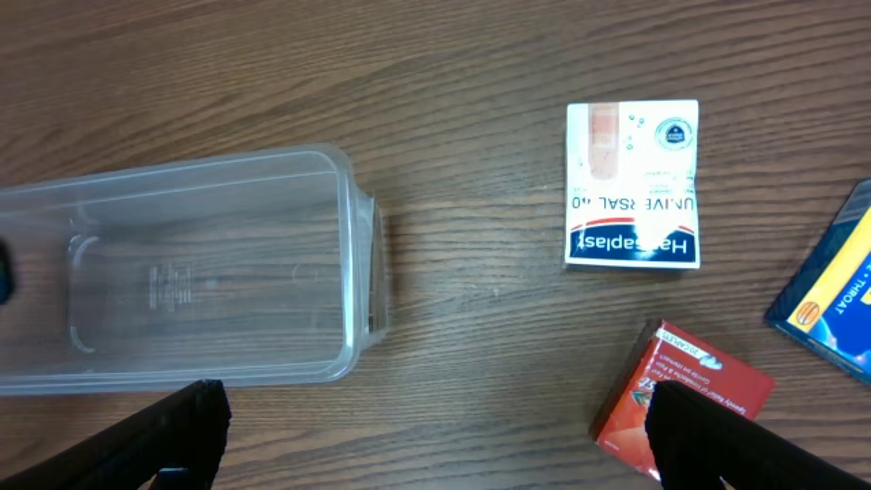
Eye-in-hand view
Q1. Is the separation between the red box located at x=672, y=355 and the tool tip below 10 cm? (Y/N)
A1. N

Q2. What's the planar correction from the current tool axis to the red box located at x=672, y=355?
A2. right by 14.4 cm / down by 9.9 cm

